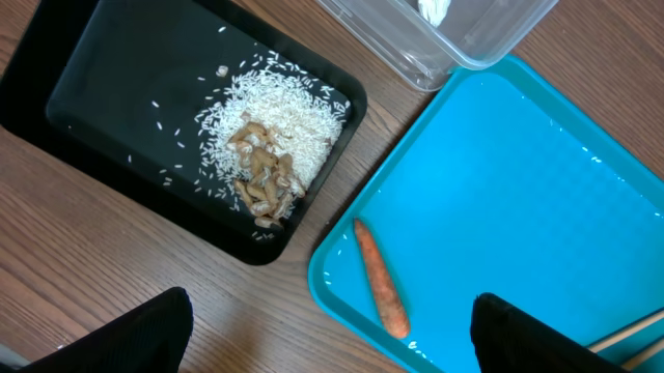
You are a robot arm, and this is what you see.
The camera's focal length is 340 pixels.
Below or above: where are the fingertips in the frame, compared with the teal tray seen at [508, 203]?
below
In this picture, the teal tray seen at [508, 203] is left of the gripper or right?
right
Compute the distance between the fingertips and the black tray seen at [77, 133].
33.7 centimeters
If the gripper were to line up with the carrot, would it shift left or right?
right
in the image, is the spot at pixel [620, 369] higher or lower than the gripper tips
lower
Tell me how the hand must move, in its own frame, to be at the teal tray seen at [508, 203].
17.8 centimeters to the right, 9.2 centimeters down and 22.8 centimeters forward
